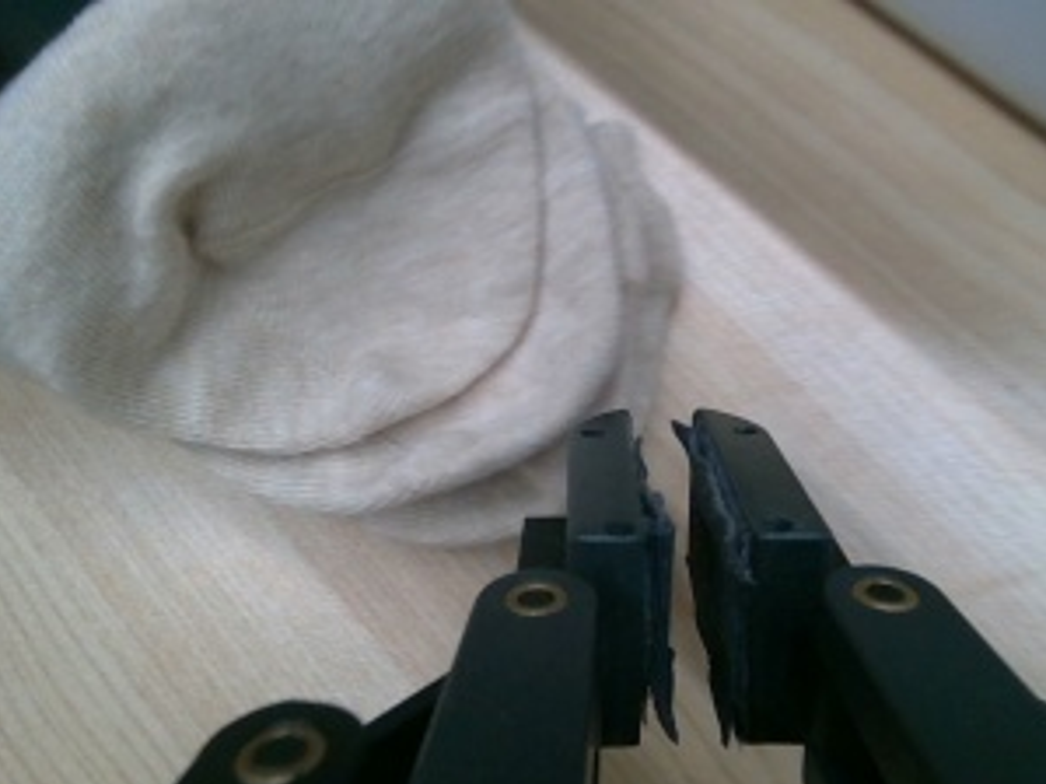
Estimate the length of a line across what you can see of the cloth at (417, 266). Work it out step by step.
Actual size ≈ 8.8 cm
Endpoints: (23, 76), (653, 380)
Apparent size = √((653 - 23)² + (380 - 76)²) = 700 px
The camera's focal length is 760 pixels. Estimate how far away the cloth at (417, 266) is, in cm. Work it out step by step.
Distance = focal length × actual size / apparent size = 760 × 8.8 / 700 = 9.6 cm
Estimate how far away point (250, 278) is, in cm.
10.4
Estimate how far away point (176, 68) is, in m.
0.083
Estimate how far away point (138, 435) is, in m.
0.126
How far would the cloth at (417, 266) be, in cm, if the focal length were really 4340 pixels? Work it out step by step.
Distance = focal length × actual size / apparent size = 4340 × 8.8 / 700 = 54.6 cm
